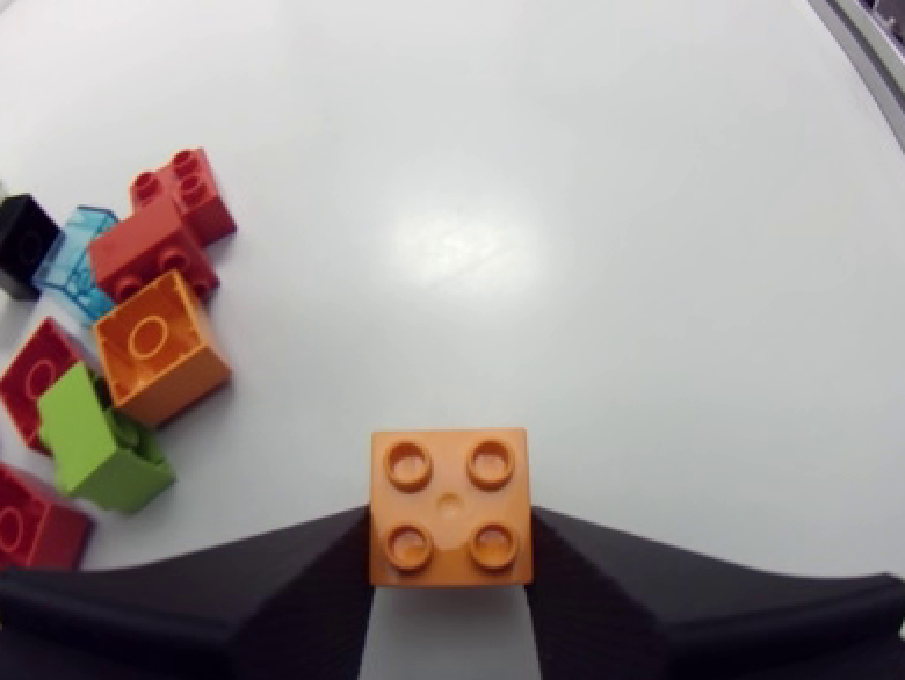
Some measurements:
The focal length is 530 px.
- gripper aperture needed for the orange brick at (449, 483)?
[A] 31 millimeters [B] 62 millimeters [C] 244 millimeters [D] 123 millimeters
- [A] 31 millimeters
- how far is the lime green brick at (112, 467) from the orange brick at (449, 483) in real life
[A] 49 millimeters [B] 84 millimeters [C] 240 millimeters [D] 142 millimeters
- [B] 84 millimeters
